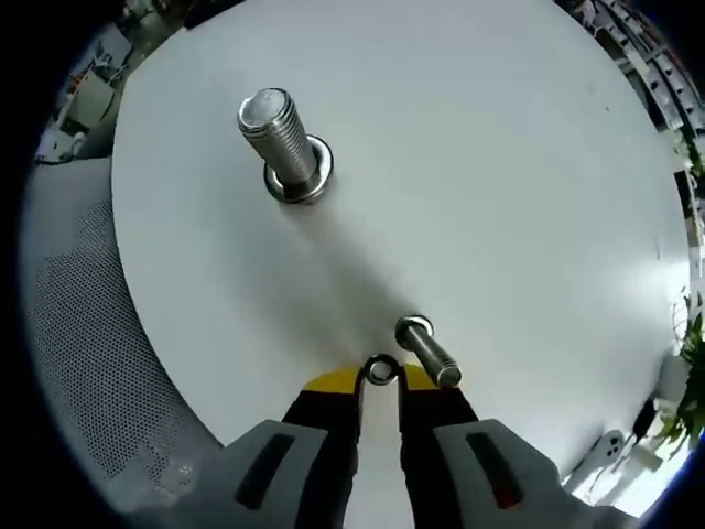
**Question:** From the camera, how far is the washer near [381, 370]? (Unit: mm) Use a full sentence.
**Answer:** Looking through the camera, the washer near [381, 370] is about 123 mm away.

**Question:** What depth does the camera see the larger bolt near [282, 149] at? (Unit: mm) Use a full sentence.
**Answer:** The distance from the camera to the larger bolt near [282, 149] is 73 mm.

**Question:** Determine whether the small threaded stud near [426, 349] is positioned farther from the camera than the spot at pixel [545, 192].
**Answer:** no

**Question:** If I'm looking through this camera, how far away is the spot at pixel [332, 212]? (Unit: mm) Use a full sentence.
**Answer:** The spot at pixel [332, 212] lies at roughly 125 mm from the camera.

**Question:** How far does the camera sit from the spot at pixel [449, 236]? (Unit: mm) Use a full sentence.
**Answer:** From the lens, the spot at pixel [449, 236] is about 129 mm away.

